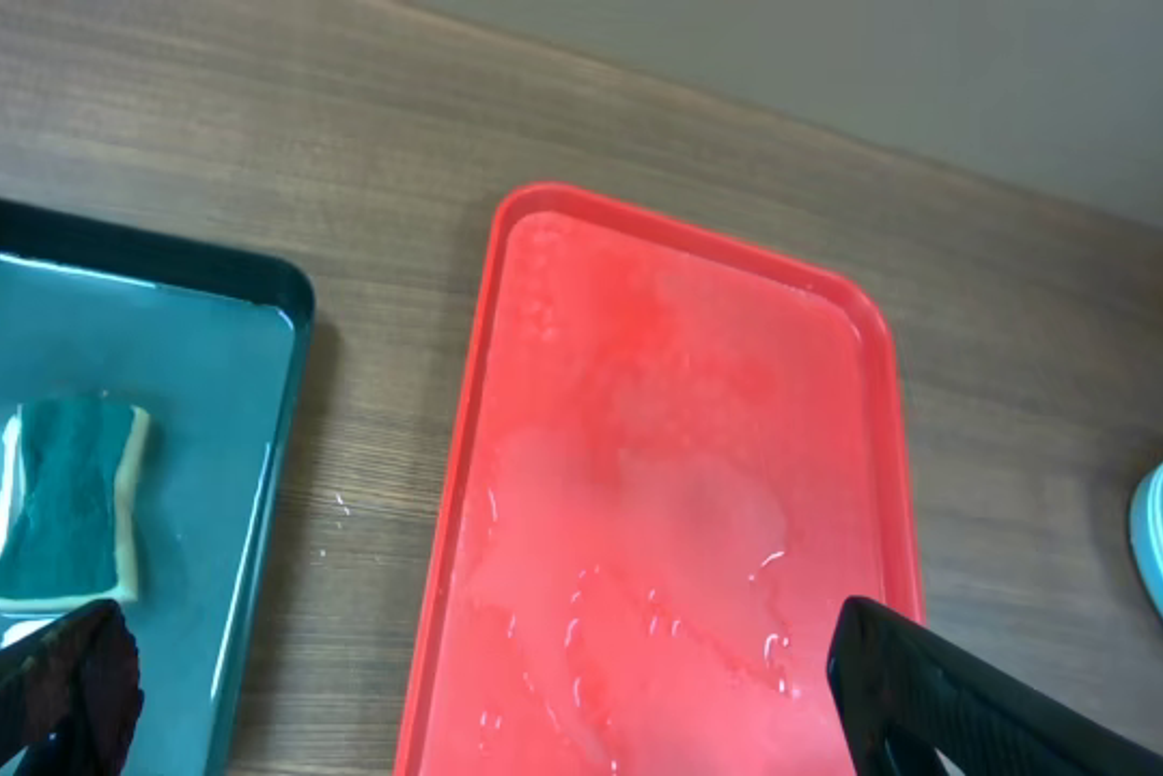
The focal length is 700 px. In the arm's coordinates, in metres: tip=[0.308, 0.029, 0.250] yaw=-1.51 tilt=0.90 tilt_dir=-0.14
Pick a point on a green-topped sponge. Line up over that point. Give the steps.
Green-topped sponge: at (67, 563)
Spot straight below the gripper: (337, 678)
Error right in the image: about -0.118 m
Error up in the image: about 0.041 m
Image right, in the arm's axes = (cos(yaw), sin(yaw)) = (cos(-1.51), sin(-1.51)) = (0.061, -0.998)
Image up, in the arm's axes = (-sin(yaw), cos(yaw)) = (0.998, 0.061)
Move = error right * image right + error up * image up = -0.118 * (0.061, -0.998) + 0.041 * (0.998, 0.061) = (0.034, 0.120) m
Target = tip + move = (0.308, 0.029) + (0.034, 0.120) = (0.342, 0.149) m
Distance to move = sqrt(0.034^2 + 0.120^2) = 0.125 m
Lined up before moving (within 0.02 m)? 0.125 >= 0.02, so no
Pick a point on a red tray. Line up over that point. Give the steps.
Red tray: at (677, 505)
Spot straight below the gripper: (337, 678)
Error right in the image: about 0.187 m
Error up in the image: about 0.099 m
Image right, in the arm's axes = (cos(yaw), sin(yaw)) = (cos(-1.51), sin(-1.51)) = (0.061, -0.998)
Image up, in the arm's axes = (-sin(yaw), cos(yaw)) = (0.998, 0.061)
Move = error right * image right + error up * image up = 0.187 * (0.061, -0.998) + 0.099 * (0.998, 0.061) = (0.110, -0.181) m
Target = tip + move = (0.308, 0.029) + (0.110, -0.181) = (0.418, -0.152) m
Distance to move = sqrt(0.110^2 + (-0.181)^2) = 0.212 m
Lined up before moving (within 0.02 m)? 0.212 >= 0.02, so no
